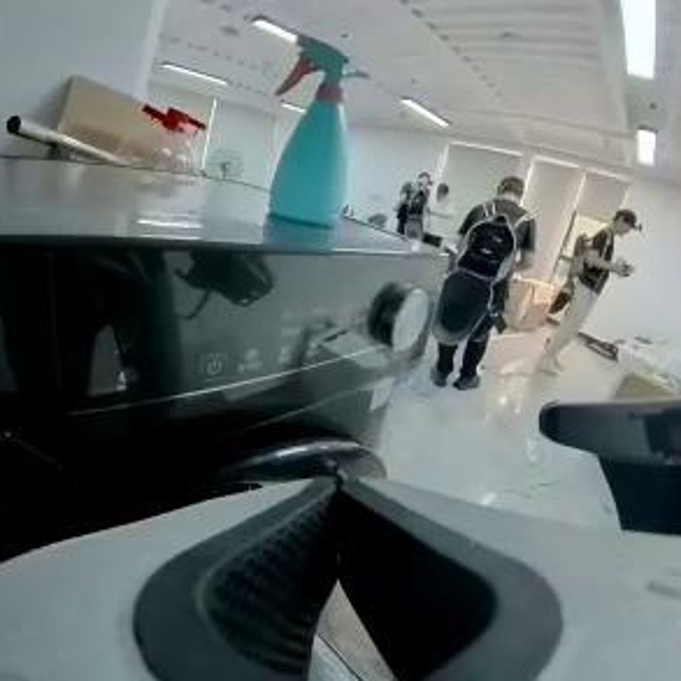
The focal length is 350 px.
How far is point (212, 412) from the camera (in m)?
0.224
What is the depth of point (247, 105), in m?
5.127
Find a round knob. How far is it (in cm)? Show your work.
Location: (400, 310)
Endpoints: (387, 346), (412, 288)
Size in pixels = sqrt((412 - 387)^2 + (346 - 288)^2) = 63 px
Actual size ≈ 5.9 cm
Distance from the camera = focal length * actual size / size in pixels = 350 * 5.9 / 63 = 32.8 cm
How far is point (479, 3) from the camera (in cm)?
213.0
